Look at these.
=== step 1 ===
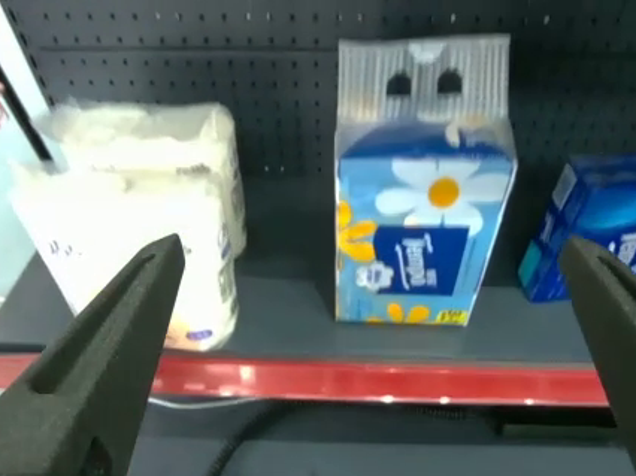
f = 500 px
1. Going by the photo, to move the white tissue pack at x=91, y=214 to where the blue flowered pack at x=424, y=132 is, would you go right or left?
right
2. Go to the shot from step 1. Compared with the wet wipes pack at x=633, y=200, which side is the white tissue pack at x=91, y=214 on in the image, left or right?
left
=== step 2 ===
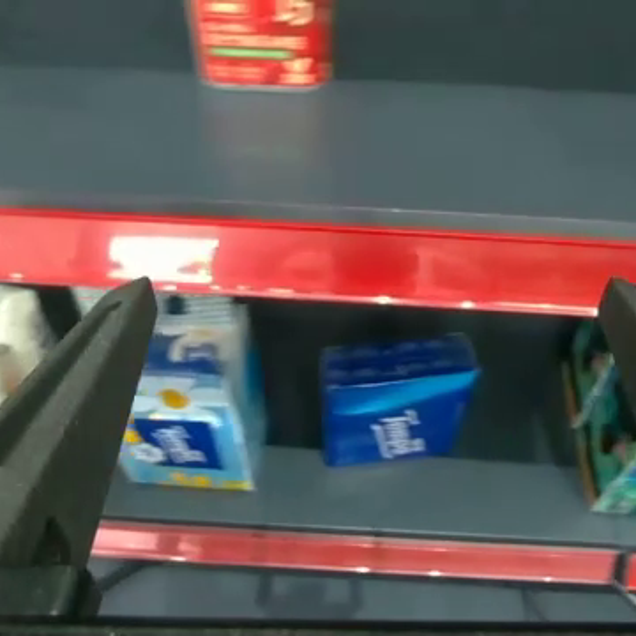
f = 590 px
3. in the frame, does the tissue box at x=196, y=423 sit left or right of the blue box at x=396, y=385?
left
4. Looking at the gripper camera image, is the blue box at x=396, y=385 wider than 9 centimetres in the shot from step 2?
Yes
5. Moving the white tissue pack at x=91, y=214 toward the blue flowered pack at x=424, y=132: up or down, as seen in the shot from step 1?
up
